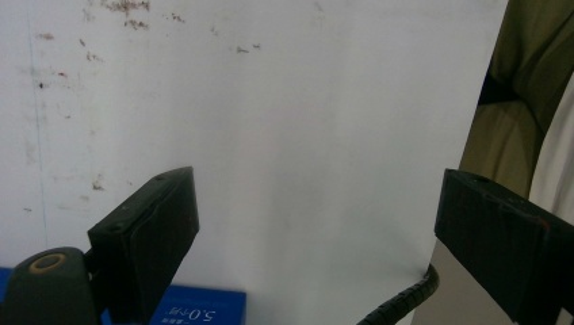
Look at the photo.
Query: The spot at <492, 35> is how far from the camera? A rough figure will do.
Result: 19 cm
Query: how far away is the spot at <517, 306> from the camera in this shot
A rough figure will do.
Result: 7 cm
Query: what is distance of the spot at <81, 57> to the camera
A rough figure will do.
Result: 19 cm
